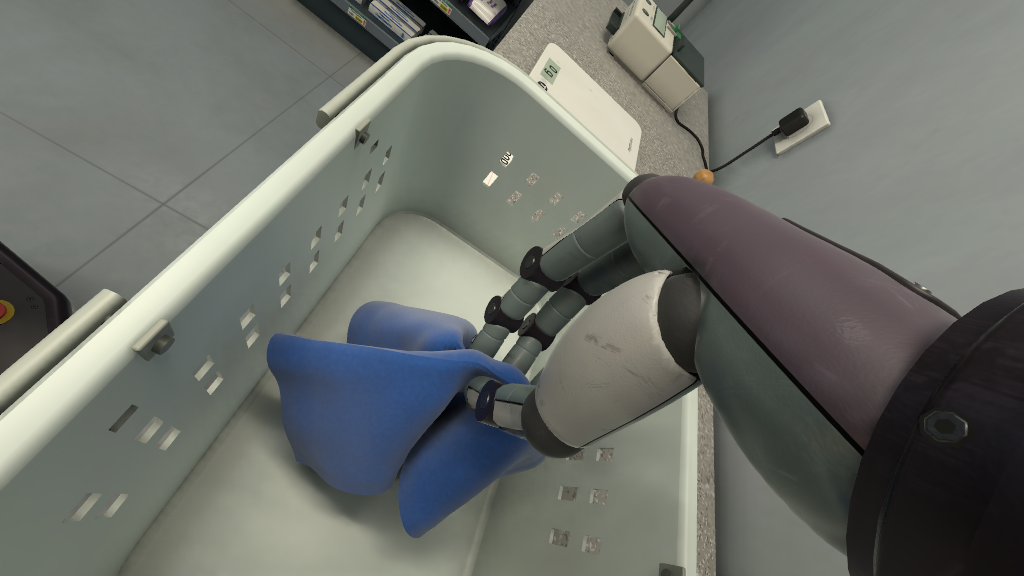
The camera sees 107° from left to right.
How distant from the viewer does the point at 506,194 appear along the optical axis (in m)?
0.329

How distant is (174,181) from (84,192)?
18.0 centimetres

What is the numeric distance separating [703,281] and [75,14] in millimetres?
1823

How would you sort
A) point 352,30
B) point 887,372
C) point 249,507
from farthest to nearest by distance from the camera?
point 352,30
point 249,507
point 887,372

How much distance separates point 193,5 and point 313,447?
1.815 m

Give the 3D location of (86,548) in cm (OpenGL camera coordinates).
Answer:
(-15.8, -9.7, -14.2)

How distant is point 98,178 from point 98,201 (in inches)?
2.69

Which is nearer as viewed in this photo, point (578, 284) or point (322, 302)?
point (578, 284)

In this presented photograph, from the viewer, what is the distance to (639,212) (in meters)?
0.107

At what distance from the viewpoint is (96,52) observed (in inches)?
42.82

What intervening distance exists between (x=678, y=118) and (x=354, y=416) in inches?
36.56

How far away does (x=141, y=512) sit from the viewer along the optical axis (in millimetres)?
175

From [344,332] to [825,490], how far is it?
29.2 cm

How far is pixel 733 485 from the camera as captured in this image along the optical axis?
45.5cm

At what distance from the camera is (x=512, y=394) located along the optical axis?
5.20 inches

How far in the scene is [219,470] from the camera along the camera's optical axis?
0.222 m

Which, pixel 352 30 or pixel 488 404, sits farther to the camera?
pixel 352 30

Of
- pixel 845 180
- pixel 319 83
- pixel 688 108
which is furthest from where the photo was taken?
pixel 319 83

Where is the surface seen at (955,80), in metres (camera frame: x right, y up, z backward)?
(0.592, 0.277, -0.509)

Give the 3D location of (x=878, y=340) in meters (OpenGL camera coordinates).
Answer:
(0.050, -0.007, -0.052)

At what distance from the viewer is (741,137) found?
2.737ft

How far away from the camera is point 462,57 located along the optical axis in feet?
0.769

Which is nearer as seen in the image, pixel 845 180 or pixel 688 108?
pixel 845 180
